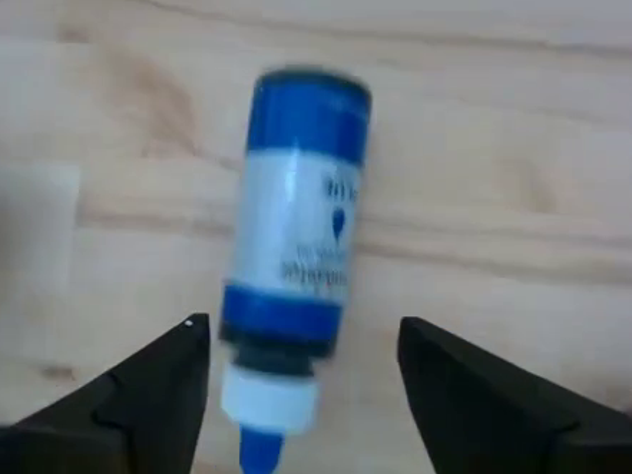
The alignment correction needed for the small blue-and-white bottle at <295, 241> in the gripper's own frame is 0.3 cm to the left and 2.1 cm up.
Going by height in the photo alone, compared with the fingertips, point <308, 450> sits lower.
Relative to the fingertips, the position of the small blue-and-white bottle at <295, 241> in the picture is higher.
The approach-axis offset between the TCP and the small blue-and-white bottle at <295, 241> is 0.8 cm.
